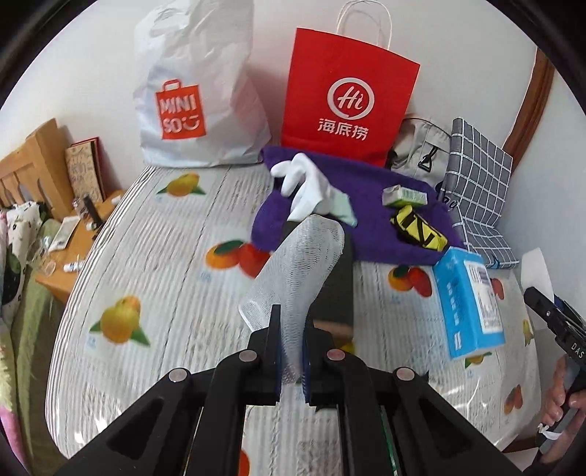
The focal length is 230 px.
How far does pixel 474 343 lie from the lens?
0.192 meters

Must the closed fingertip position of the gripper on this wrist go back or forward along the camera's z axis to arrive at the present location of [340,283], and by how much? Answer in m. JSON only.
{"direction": "forward", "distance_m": 0.074}

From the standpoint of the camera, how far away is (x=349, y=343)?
23.4 cm

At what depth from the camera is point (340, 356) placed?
0.241ft

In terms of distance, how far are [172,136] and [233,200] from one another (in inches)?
6.18

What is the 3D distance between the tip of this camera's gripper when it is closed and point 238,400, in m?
0.078

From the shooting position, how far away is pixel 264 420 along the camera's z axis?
0.565 feet

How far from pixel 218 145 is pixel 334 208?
8.53 inches

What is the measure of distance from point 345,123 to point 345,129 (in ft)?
0.041

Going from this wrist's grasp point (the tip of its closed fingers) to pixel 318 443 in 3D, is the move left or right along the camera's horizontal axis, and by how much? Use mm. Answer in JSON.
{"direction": "right", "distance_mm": 29}

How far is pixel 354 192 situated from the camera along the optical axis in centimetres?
39.1

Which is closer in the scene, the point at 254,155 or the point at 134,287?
the point at 134,287

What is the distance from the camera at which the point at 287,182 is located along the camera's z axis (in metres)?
0.303

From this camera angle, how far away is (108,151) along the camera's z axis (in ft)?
1.531

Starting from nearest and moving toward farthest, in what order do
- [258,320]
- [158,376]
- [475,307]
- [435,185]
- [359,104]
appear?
[258,320], [158,376], [475,307], [359,104], [435,185]

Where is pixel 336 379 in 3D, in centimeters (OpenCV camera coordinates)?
(1.6, 4.3, 6.8)

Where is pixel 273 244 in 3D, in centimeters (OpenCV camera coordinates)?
(-2.0, -1.2, 28.0)

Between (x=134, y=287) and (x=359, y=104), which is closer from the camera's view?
(x=134, y=287)

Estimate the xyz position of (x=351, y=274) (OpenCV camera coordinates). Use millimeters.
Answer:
(60, 19, 213)

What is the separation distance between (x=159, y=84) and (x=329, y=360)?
0.386 m

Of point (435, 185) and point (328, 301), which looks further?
point (435, 185)

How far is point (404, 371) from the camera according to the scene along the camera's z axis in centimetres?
6.2

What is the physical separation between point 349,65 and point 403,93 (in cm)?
11.4

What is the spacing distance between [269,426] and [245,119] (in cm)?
41.1

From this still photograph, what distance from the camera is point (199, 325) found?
22.0 centimetres

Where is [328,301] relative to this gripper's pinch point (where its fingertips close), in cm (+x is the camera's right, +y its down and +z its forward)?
(3.4, 0.6, 6.1)

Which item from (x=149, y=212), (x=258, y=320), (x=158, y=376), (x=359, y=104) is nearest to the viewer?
(x=258, y=320)
